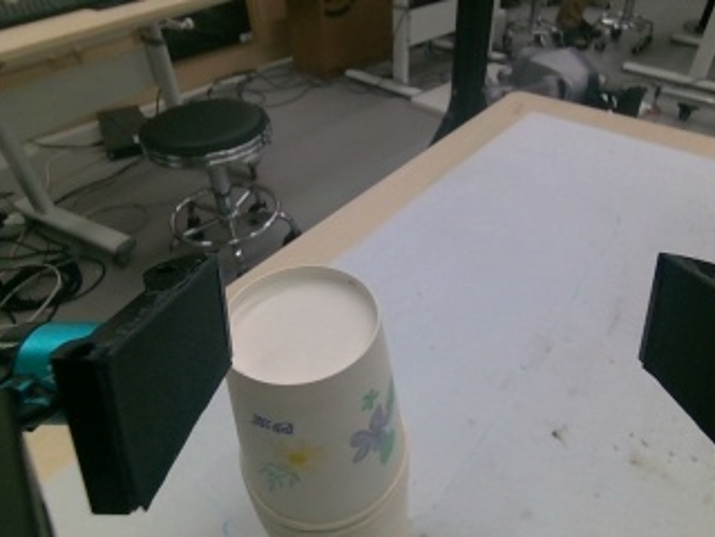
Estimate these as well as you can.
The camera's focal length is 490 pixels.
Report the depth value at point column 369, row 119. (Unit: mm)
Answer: From the viewpoint of this photo, point column 369, row 119 is 2163 mm away.
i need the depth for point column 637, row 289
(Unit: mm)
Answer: The z-distance from the camera to point column 637, row 289 is 418 mm.
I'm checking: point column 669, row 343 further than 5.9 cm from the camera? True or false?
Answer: true
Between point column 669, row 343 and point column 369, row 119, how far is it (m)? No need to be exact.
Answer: In the real scene, point column 369, row 119 and point column 669, row 343 are separated by 2.18 m, point to point.
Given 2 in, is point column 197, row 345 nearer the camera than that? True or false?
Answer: false
